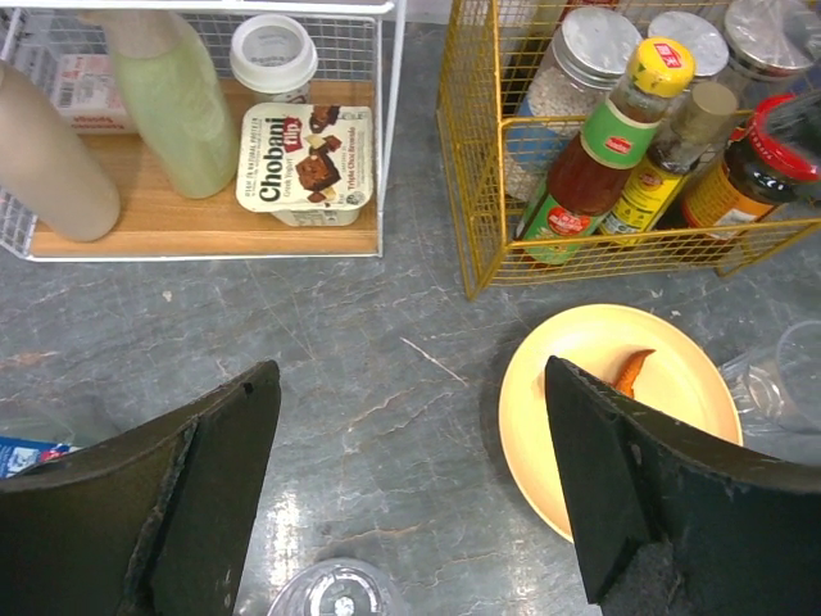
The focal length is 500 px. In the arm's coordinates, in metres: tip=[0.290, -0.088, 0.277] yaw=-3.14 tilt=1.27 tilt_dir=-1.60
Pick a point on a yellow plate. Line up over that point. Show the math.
Yellow plate: pixel (680, 381)
Where the gripper would land: (383, 464)
Error right in the image ≈ 0.254 m
Error up in the image ≈ 0.068 m
Image right, in the arm's axes = (cos(yaw), sin(yaw)) = (cos(-3.14), sin(-3.14)) = (-1.000, -0.002)
Image up, in the arm's axes = (-sin(yaw), cos(yaw)) = (0.002, -1.000)
Move = error right × image right + error up × image up = 0.254 × (-1.000, -0.002) + 0.068 × (0.002, -1.000) = (-0.254, -0.069) m
New position = tip + move = (0.290, -0.088) + (-0.254, -0.069) = (0.036, -0.157) m
Length of the move = √((-0.254)² + (-0.069)²) = 0.263 m
Lined up before moving (within 0.02 m)? 0.263 ≥ 0.02, so no
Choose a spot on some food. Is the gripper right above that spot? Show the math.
Food: pixel (634, 365)
Where the gripper would land: (383, 464)
Error right in the image ≈ 0.209 m
Error up in the image ≈ 0.079 m
Image right, in the arm's axes = (cos(yaw), sin(yaw)) = (cos(-3.14), sin(-3.14)) = (-1.000, -0.002)
Image up, in the arm's axes = (-sin(yaw), cos(yaw)) = (0.002, -1.000)
Move = error right × image right + error up × image up = 0.209 × (-1.000, -0.002) + 0.079 × (0.002, -1.000) = (-0.209, -0.079) m
New position = tip + move = (0.290, -0.088) + (-0.209, -0.079) = (0.081, -0.167) m
Length of the move = √((-0.209)² + (-0.079)²) = 0.223 m
Lined up (within 0.02 m)? 0.223 ≥ 0.02, so no
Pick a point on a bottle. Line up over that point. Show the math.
Bottle: pixel (585, 180)
Where the gripper would land: (383, 464)
Error right in the image ≈ 0.120 m
Error up in the image ≈ 0.159 m
Image right, in the arm's axes = (cos(yaw), sin(yaw)) = (cos(-3.14), sin(-3.14)) = (-1.000, -0.002)
Image up, in the arm's axes = (-sin(yaw), cos(yaw)) = (0.002, -1.000)
Move = error right × image right + error up × image up = 0.120 × (-1.000, -0.002) + 0.159 × (0.002, -1.000) = (-0.120, -0.159) m
New position = tip + move = (0.290, -0.088) + (-0.120, -0.159) = (0.170, -0.247) m
Length of the move = √((-0.120)² + (-0.159)²) = 0.199 m
Lined up before moving (within 0.02 m)? 0.199 ≥ 0.02, so no
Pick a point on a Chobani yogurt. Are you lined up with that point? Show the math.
Chobani yogurt: pixel (305, 154)
Where the gripper would land: (383, 464)
Error right in the image ≈ -0.071 m
Error up in the image ≈ 0.242 m
Image right, in the arm's axes = (cos(yaw), sin(yaw)) = (cos(-3.14), sin(-3.14)) = (-1.000, -0.002)
Image up, in the arm's axes = (-sin(yaw), cos(yaw)) = (0.002, -1.000)
Move = error right × image right + error up × image up = -0.071 × (-1.000, -0.002) + 0.242 × (0.002, -1.000) = (0.071, -0.242) m
New position = tip + move = (0.290, -0.088) + (0.071, -0.242) = (0.361, -0.330) m
Length of the move = √(0.071² + (-0.242)²) = 0.252 m
Lined up (within 0.02 m)? 0.252 ≥ 0.02, so no
